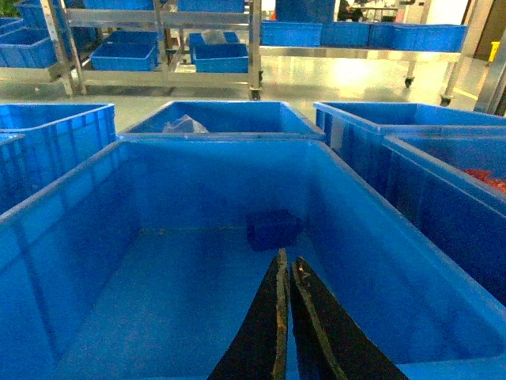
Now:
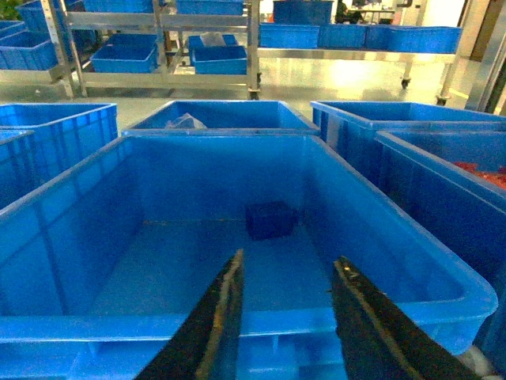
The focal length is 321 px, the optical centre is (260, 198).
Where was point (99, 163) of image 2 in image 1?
[90, 172]
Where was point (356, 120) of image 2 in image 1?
[363, 124]
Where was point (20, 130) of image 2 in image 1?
[11, 134]
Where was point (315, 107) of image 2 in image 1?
[318, 108]
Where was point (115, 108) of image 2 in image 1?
[112, 108]
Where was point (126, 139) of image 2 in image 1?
[121, 144]
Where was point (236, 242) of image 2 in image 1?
[236, 253]
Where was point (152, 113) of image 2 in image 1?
[151, 115]
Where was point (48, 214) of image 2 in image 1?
[30, 232]
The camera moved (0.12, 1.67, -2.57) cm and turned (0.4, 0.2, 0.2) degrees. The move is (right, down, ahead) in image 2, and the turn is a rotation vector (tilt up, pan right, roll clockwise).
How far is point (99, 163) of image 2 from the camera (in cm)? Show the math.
In image 1: (90, 172)
Lens distortion: small
Corrected for the turn = (90, 172) rotated by (-0.4, -0.2, -0.2) degrees = (89, 175)
Parallax in y = 175 - 163 = 12 px
Pixels from centre = 175 - 198 = -23 px
Depth = (focal length * move down - pixels from centre * move ahead) / parallax = (321 * 1.67 - (-23) * (-2.57)) / 12 = (536.07 - 59.11) / 12 = 476.96 / 12 = 39.7 cm
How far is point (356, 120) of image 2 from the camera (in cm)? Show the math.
In image 1: (363, 124)
Lens distortion: small
Corrected for the turn = (363, 124) rotated by (-0.4, -0.2, -0.2) degrees = (361, 126)
Parallax in y = 126 - 120 = 6 px, too small to triangulate
Estimated depth ~ 62.3 cm
